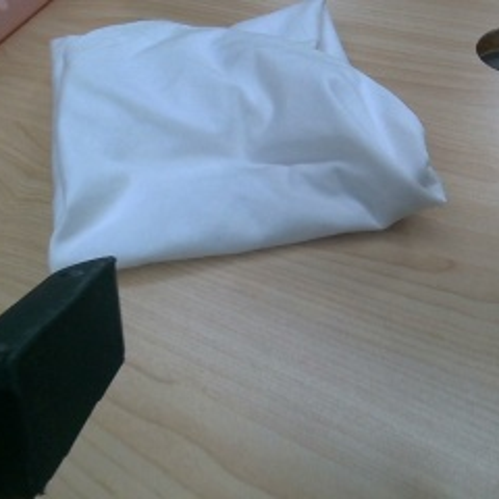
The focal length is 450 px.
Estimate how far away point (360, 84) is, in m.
0.199
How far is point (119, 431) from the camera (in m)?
0.171
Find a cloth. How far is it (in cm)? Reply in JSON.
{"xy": [223, 134], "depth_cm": 21.9}
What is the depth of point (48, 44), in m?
0.334
